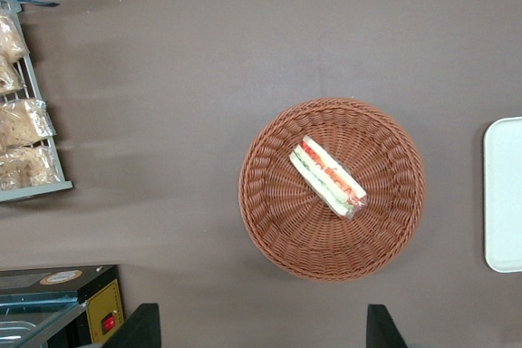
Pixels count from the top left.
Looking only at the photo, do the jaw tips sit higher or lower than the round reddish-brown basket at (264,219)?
The jaw tips are lower in the photo.
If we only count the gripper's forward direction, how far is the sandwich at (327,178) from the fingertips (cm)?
Close to 35.1 cm.
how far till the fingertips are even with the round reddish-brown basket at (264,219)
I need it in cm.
Looks like 42.6 cm.
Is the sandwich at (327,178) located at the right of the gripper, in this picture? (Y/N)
Y
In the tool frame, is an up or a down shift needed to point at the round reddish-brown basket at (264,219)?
Go down.
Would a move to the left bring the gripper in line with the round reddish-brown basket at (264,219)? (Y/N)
Y
